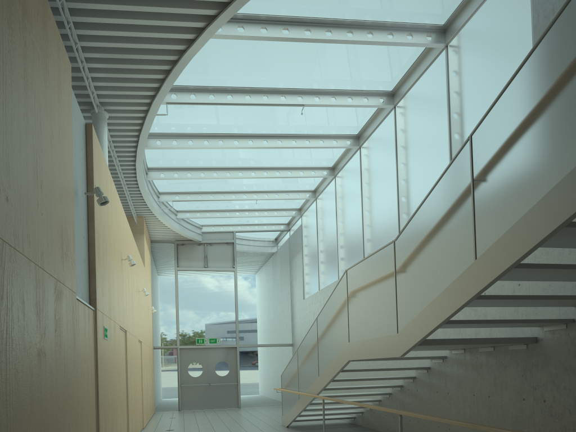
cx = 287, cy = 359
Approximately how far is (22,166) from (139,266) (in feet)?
27.5

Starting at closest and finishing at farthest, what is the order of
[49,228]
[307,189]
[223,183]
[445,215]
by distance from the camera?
1. [49,228]
2. [445,215]
3. [223,183]
4. [307,189]

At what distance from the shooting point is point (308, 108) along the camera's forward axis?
28.8 ft

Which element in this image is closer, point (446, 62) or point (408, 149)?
point (446, 62)

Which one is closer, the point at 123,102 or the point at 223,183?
the point at 123,102

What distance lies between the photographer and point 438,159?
23.5 ft

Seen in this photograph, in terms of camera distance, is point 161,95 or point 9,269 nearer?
point 9,269

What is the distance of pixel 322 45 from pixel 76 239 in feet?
15.8

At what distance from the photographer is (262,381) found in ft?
54.2

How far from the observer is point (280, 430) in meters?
10.2

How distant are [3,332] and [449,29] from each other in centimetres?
727

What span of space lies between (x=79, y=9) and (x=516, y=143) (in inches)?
192

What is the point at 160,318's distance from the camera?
1583 centimetres

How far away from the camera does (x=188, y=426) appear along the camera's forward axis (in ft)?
37.7

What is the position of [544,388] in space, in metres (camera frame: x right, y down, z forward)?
(2.76, 0.32, 5.14)

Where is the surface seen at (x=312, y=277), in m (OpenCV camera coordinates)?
(0.72, -2.42, 14.13)

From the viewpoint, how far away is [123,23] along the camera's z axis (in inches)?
212

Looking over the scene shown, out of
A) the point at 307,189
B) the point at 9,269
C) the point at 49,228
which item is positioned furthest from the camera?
the point at 307,189

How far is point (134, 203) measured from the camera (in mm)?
11748

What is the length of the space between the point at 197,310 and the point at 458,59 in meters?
11.2

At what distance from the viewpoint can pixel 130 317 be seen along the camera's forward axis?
8.75 m

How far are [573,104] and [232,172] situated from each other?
950 centimetres

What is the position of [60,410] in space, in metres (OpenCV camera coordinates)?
(-1.71, 0.39, 3.60)
